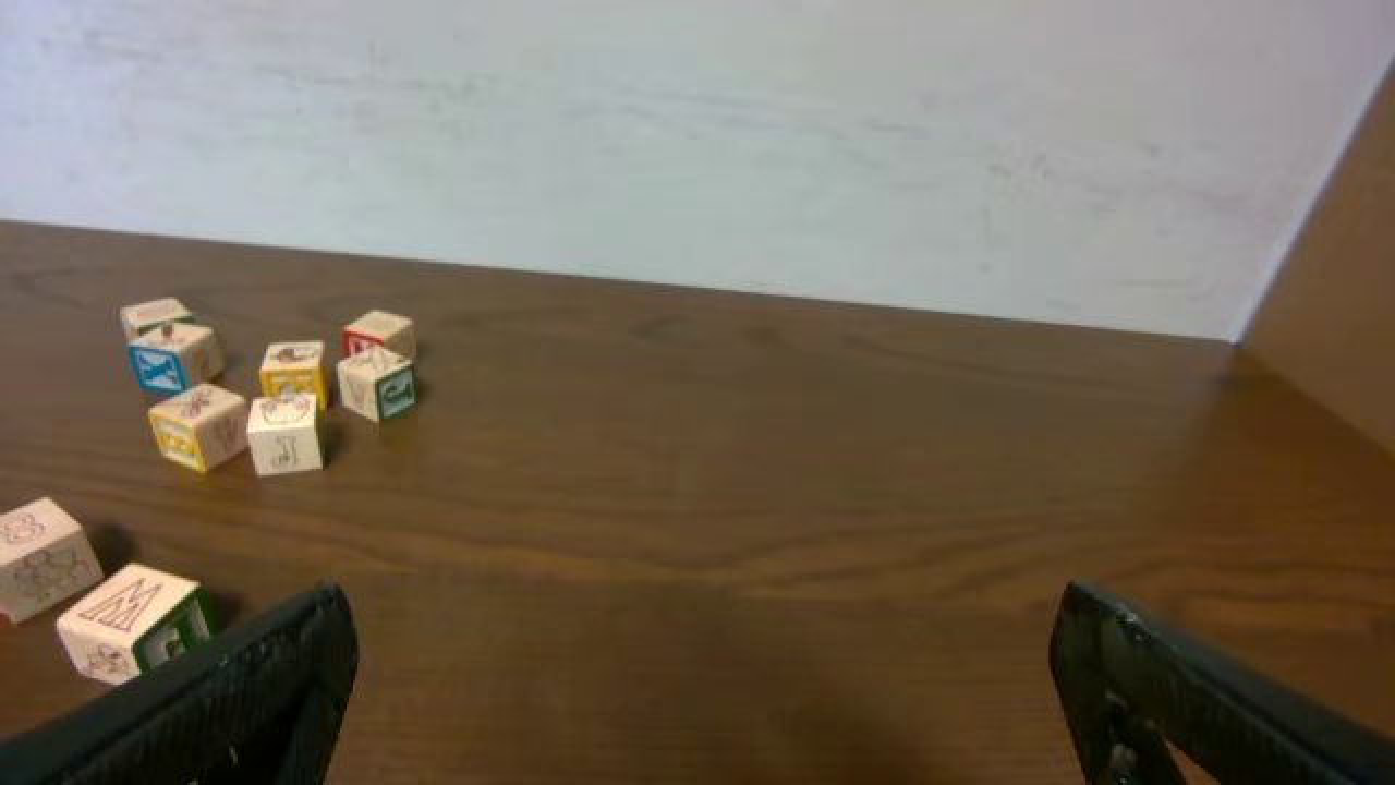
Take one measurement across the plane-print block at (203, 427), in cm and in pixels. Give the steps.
Physical size ≈ 3.9 cm
Opposite edges: (187, 391), (219, 462)
Size in the image = √((219 - 187)² + (462 - 391)²) = 78 px
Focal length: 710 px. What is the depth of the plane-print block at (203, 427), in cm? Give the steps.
Distance from the camera = focal length × physical size / size in the image = 710 × 3.9 / 78 = 35.5 cm
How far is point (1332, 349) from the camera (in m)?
0.576
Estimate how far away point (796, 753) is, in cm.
26.1
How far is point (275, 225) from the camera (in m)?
0.575
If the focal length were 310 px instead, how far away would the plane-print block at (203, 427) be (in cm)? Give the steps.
Distance from the camera = focal length × physical size / size in the image = 310 × 3.9 / 78 = 15.5 cm
